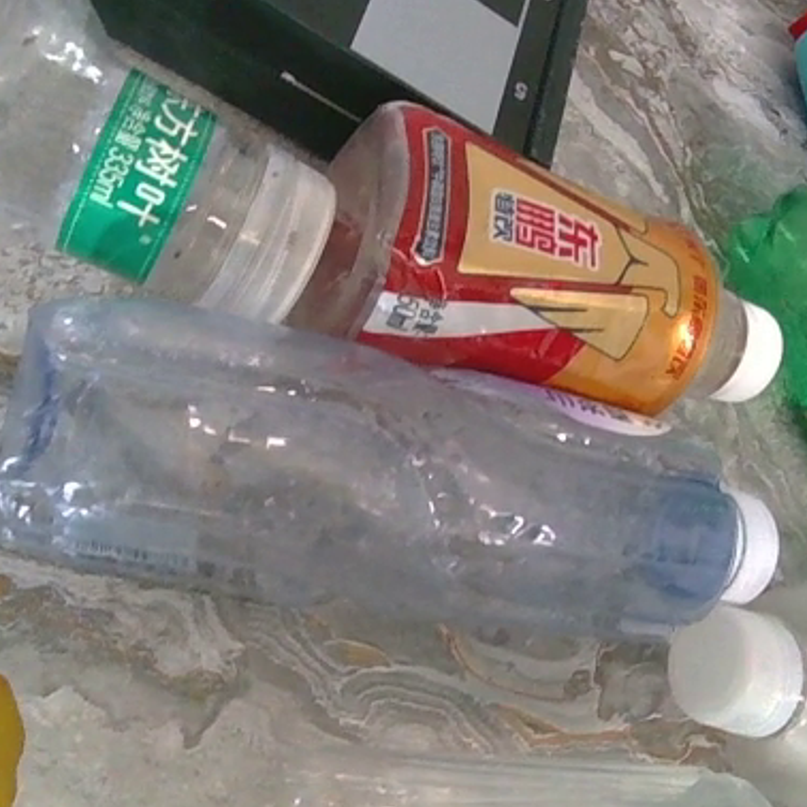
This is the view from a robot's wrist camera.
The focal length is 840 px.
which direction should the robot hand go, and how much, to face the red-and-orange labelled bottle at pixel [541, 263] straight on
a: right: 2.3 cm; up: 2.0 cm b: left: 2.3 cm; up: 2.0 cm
a
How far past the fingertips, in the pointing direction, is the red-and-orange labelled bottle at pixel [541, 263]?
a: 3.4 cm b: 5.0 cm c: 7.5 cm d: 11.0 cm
d
